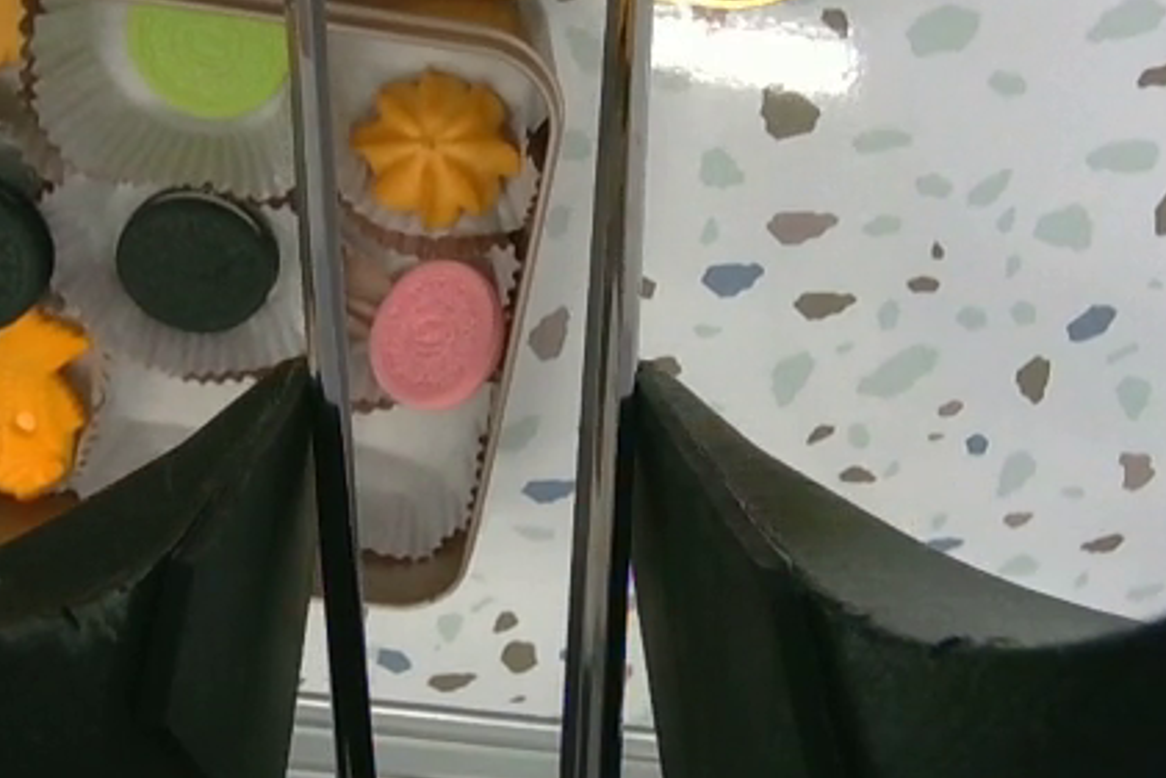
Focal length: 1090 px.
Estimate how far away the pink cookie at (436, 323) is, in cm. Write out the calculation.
Physical size: about 4.2 cm
Edge pixels: (436, 261), (436, 408)
Size in the image = 408 - 261 = 147 px
Distance from the camera = focal length * physical size / size in the image = 1090 * 4.2 / 147 = 31.1 cm
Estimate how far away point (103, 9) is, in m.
0.27
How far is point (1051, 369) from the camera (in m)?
0.36
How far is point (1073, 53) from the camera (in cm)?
30.4
